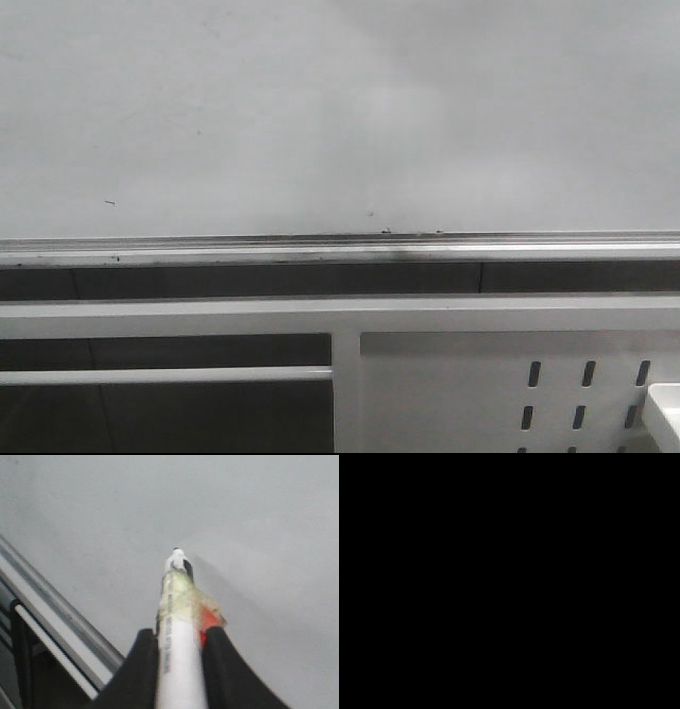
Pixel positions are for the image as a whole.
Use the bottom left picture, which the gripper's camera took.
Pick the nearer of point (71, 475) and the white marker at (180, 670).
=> The white marker at (180, 670)
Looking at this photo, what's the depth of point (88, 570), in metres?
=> About 0.351 m
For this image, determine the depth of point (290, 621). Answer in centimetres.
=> About 20.1 cm
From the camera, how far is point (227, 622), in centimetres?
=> About 23.7 cm
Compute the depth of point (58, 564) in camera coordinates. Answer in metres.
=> About 0.396 m
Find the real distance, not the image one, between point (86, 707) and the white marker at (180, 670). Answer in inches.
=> About 1.0 in
